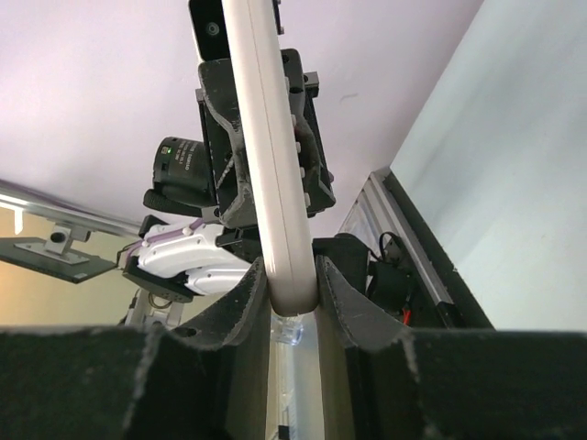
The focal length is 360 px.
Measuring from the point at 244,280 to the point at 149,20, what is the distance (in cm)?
61.4

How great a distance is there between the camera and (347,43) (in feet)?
1.976

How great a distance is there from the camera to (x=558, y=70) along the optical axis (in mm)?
370

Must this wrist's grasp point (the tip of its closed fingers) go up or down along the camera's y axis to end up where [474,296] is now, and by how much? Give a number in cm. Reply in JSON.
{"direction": "down", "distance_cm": 6.5}

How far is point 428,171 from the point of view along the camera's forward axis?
0.551 metres

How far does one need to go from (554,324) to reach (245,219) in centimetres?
28.0

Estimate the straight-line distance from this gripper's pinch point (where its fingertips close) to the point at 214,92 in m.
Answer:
0.117

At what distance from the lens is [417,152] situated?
59.9 cm

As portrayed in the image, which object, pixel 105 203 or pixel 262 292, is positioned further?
pixel 105 203

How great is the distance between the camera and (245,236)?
340 mm

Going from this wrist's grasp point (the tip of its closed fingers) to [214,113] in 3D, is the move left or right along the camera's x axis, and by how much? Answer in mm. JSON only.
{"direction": "left", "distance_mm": 44}

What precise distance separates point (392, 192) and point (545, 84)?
0.318m

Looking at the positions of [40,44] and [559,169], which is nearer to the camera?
[559,169]

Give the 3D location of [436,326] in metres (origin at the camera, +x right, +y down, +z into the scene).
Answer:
(0.165, 0.125, 0.426)

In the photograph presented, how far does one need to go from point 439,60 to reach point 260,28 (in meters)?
0.601

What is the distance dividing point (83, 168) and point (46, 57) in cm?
20.4

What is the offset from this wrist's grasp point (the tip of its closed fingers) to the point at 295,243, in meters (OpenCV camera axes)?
(0.001, -0.010, -0.026)

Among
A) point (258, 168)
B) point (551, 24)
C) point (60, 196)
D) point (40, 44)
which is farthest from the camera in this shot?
point (60, 196)

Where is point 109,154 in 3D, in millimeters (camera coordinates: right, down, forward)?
(-367, -133, 696)

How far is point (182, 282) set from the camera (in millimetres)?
500

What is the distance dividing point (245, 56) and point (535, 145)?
366 mm

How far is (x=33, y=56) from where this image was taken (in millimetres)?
591

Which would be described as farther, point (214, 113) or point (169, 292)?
point (169, 292)

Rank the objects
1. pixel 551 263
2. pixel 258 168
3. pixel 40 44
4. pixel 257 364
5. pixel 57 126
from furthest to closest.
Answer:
pixel 57 126
pixel 40 44
pixel 551 263
pixel 258 168
pixel 257 364

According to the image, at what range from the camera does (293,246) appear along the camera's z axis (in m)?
0.124

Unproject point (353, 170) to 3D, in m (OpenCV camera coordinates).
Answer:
(0.115, -0.108, 0.740)

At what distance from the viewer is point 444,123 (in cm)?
54.6
